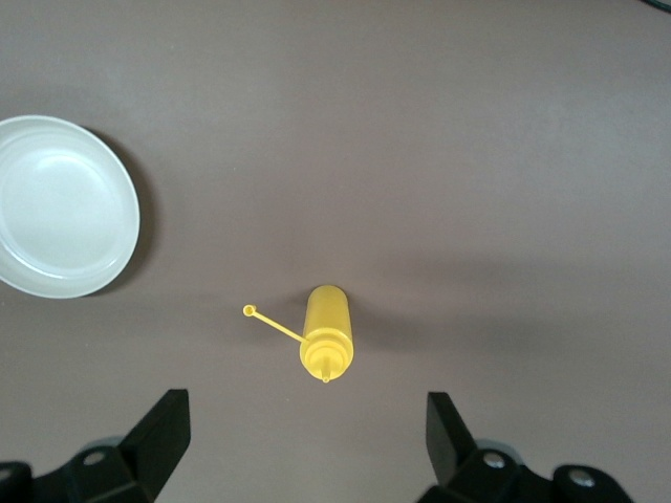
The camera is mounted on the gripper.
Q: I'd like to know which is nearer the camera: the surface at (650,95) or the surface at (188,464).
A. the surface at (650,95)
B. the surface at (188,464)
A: A. the surface at (650,95)
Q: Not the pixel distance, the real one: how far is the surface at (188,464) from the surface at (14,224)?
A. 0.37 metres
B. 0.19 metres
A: A. 0.37 metres
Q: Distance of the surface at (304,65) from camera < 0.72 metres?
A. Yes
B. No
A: A. Yes
